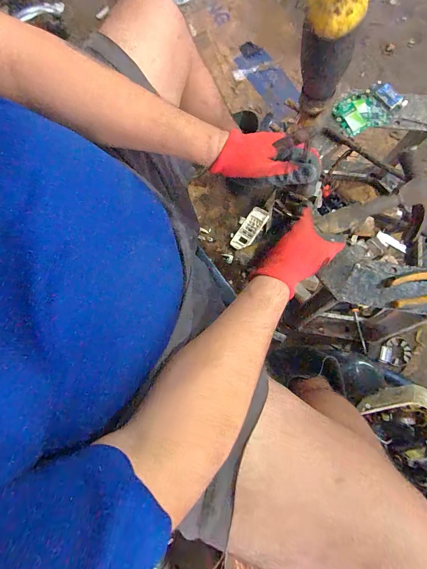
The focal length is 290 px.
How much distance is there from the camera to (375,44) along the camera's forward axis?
0.852 meters

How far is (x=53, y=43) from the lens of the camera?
0.277 m

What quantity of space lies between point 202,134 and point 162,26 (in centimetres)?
24.2

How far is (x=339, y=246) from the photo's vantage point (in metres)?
0.400

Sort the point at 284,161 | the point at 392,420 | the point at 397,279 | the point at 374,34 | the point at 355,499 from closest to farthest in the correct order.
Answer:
1. the point at 355,499
2. the point at 284,161
3. the point at 397,279
4. the point at 392,420
5. the point at 374,34

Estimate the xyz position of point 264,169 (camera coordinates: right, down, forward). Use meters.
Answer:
(0.064, -0.144, 0.342)

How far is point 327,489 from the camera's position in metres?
0.298

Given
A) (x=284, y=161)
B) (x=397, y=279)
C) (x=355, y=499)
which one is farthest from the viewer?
(x=397, y=279)

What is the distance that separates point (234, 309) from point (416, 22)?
49.53 inches

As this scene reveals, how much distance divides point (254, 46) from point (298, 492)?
1139 mm

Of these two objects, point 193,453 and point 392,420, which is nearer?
point 193,453

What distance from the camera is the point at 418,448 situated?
635 mm

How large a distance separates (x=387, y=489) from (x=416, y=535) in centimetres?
3.4

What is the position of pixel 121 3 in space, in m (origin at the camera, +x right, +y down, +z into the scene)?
(-0.133, -0.414, 0.385)

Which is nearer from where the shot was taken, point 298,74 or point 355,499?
point 355,499

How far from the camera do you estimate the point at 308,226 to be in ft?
1.269

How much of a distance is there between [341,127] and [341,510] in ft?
1.742

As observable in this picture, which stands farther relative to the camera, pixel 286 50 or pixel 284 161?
pixel 286 50

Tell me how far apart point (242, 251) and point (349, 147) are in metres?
0.276

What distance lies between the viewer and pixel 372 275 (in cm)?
44.9

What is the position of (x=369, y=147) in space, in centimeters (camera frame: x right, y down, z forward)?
(27.4, -24.2, 46.5)

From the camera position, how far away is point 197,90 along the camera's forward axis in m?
0.529

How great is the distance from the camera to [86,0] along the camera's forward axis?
3.393 feet
